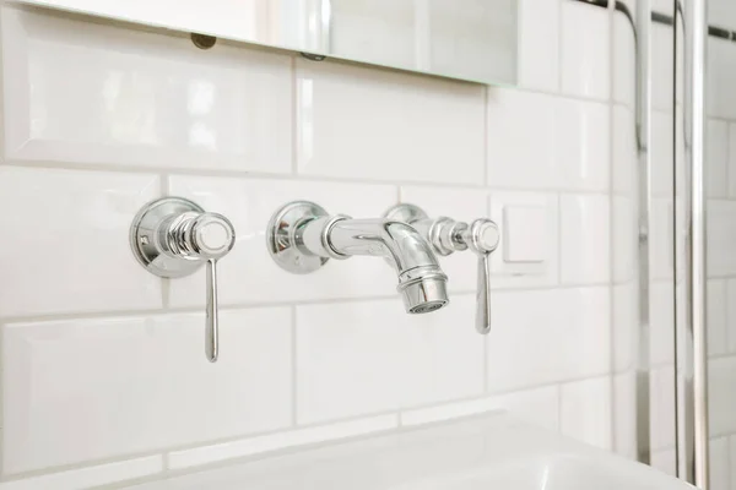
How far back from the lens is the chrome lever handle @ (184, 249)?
0.578m.

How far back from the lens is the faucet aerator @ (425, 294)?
0.542m.

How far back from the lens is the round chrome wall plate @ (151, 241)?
0.611m.

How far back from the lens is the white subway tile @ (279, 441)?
0.675m.

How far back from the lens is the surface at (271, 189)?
0.672m.

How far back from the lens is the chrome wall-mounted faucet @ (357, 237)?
0.603m.

